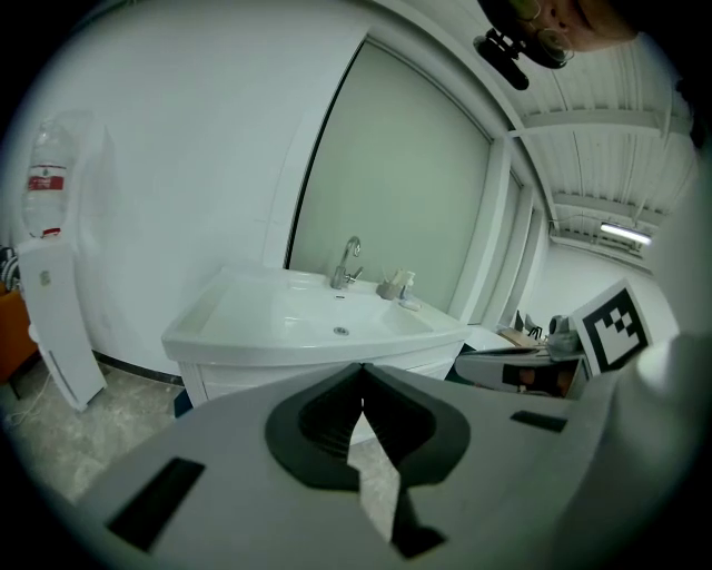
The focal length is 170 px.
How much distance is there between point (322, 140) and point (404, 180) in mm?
575

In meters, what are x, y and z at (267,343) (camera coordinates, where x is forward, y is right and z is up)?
(0.285, -0.174, -0.115)

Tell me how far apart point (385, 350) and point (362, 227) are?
75.8 cm

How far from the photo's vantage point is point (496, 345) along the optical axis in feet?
4.25

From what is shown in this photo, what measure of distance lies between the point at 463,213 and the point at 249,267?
1.70 meters

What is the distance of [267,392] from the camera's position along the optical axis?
6.7cm

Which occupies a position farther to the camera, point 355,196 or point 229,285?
point 355,196

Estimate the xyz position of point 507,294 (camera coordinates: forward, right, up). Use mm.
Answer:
(1881, 2053, -158)

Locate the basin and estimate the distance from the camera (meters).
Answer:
(333,317), 0.738 meters

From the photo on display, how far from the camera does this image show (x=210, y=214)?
530mm

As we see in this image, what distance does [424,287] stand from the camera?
138.1cm

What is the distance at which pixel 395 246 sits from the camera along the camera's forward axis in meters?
1.12

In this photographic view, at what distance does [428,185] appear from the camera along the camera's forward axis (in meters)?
1.09

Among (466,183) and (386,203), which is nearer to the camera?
(386,203)

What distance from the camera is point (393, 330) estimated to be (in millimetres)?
780

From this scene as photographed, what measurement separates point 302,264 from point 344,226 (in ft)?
1.06

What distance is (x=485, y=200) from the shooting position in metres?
1.39

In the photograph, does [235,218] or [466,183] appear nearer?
[235,218]
